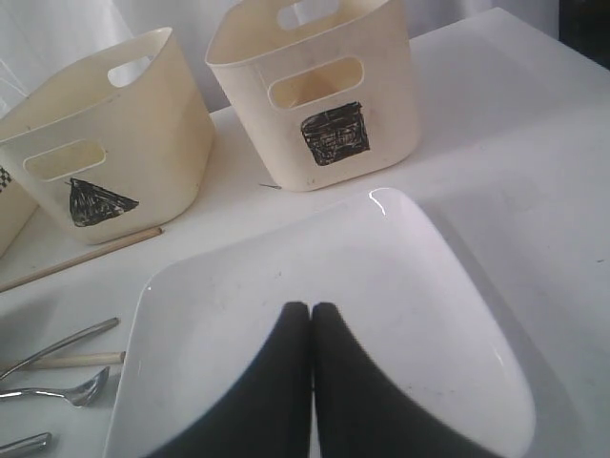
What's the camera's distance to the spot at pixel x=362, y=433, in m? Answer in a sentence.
From the lens, the spot at pixel x=362, y=433 is about 0.064 metres away.
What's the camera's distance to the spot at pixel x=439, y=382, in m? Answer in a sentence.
From the lens, the spot at pixel x=439, y=382 is about 0.271 metres away.
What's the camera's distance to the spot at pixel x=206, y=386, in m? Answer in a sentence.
From the lens, the spot at pixel x=206, y=386 is about 0.325 metres away.
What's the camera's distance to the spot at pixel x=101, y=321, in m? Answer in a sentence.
From the lens, the spot at pixel x=101, y=321 is about 0.427 metres away.
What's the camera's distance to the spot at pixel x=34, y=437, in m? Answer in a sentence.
From the lens, the spot at pixel x=34, y=437 is about 0.344 metres away.
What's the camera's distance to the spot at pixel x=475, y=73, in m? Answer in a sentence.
From the lens, the spot at pixel x=475, y=73 is about 0.537 metres away.
